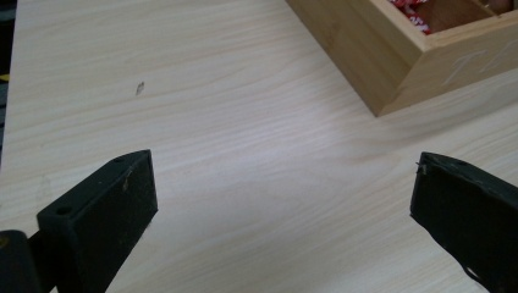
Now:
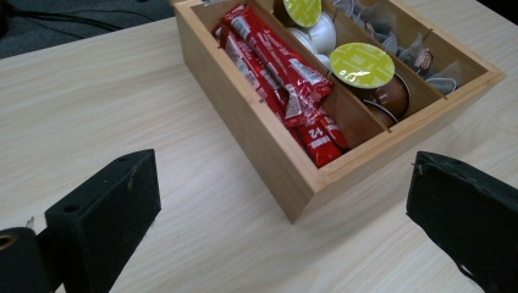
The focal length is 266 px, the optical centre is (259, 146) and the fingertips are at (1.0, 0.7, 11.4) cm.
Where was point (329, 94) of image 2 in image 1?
out of view
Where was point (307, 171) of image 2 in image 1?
[414, 35]
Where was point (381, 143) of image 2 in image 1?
[491, 24]
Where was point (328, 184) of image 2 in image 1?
[436, 48]
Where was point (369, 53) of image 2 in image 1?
out of view
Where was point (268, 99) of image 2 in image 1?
out of view
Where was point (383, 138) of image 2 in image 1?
[492, 21]
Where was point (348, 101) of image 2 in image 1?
out of view
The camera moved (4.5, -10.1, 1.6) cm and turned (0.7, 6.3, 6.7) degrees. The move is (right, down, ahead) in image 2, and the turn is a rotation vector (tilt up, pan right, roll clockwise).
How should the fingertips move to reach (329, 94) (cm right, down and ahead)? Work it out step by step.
In image 1: out of view, so can't triangulate
Depth ≈ 22.5 cm
Right of the camera = (x − centre x) × depth / focal length = (329 − 259) × 22.5 / 266 = 5.9 cm
Down from the camera = (y − centre y) × depth / focal length = (94 − 146) × 22.5 / 266 = -4.4 cm
Offset = (right, down, depth) − fingertips = (5.9, -4.4, 22.5) − (1.0, 0.7, 11.4) = (4.9, -5.1, 11.1) cm
If I closed now, would that point be between the fingertips? no
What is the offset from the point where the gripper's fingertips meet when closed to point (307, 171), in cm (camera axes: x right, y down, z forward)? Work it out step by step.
In image 1: (414, 35)
Lens distortion: small
With the camera's turn undone = (414, 35) rotated by (-0.7, -6.3, -6.7) degrees = (364, 30)
Shift in y = 30 − 171 = -141 px
Pixels from centre = 30 − 146 = -116 px
Depth = (focal length × move down − pixels from centre × move ahead) / shift = (266 × (-10.1) − (-116) × 1.6) / (-141) = (-2686.6 − (-185.6)) / (-141) = -2501 / (-141) = 17.7 cm
Right of the camera = (x − centre x) × depth / focal length = (307 − 259) × 17.7 / 266 = 3.2 cm
Down from the camera = (y − centre y) × depth / focal length = (171 − 146) × 17.7 / 266 = 1.7 cm
Offset = (right, down, depth) − fingertips = (3.2, 1.7, 17.7) − (1.0, 0.7, 11.4) = (2.2, 1.0, 6.3) cm
If I closed now, would that point be between the fingertips? no
